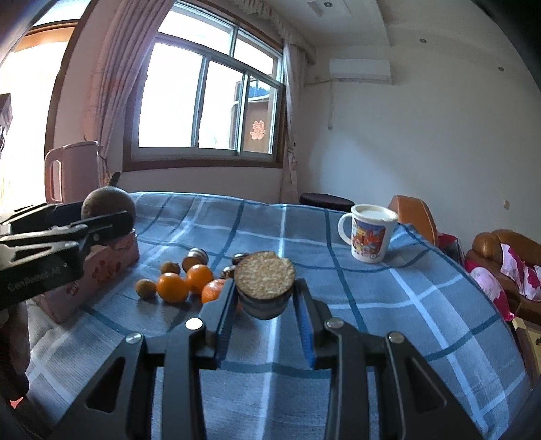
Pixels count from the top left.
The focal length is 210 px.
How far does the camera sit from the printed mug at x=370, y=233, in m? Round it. around 0.3m
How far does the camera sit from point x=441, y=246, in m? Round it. around 1.2m
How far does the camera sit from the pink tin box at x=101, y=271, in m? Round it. around 0.2m
